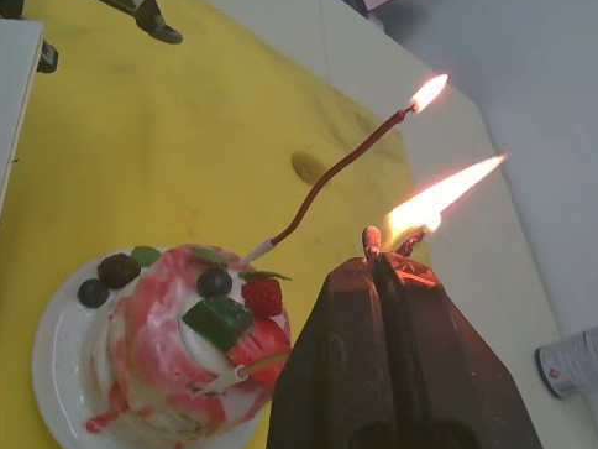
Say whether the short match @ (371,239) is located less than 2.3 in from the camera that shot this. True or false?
False

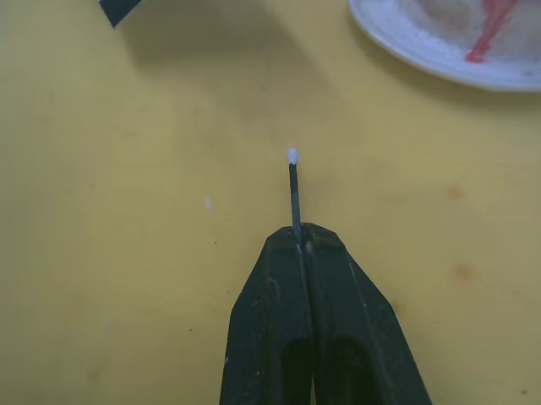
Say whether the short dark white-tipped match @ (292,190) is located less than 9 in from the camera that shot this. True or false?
True

